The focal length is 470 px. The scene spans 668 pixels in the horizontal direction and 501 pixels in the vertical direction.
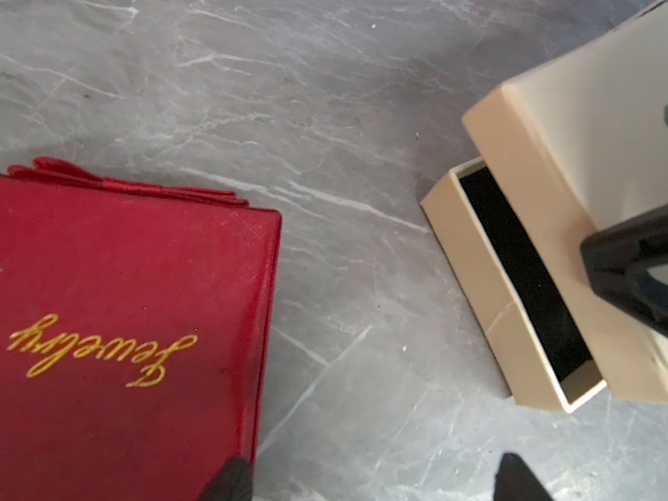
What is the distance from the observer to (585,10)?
0.23 meters

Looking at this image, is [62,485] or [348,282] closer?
[62,485]

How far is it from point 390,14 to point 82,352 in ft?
0.57

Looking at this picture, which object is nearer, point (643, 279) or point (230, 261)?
point (643, 279)

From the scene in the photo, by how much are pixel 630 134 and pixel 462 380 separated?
0.10 meters

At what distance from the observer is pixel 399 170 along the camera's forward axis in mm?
196

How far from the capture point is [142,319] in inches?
5.41

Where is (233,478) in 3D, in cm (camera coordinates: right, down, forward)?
(-1.7, 3.8, 9.0)

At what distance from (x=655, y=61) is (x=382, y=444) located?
14.9cm

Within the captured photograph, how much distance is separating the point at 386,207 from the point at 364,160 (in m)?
0.02

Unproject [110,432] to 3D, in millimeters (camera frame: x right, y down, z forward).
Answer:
(-57, 43, 131)

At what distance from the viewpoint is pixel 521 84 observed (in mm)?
116

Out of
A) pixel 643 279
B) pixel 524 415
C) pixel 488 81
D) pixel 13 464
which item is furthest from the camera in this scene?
pixel 488 81

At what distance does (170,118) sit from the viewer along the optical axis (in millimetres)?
186

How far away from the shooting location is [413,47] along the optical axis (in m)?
0.21

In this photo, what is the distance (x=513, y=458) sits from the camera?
93 mm

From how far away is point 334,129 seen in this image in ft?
0.64

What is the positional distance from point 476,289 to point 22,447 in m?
0.14

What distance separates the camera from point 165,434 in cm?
13.3

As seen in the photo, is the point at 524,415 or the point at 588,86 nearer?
the point at 588,86

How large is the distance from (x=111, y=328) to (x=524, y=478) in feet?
0.36

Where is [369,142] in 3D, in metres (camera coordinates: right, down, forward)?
(0.016, -0.043, 0.196)

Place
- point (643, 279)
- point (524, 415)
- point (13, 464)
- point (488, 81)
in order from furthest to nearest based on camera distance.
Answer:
point (488, 81)
point (524, 415)
point (13, 464)
point (643, 279)
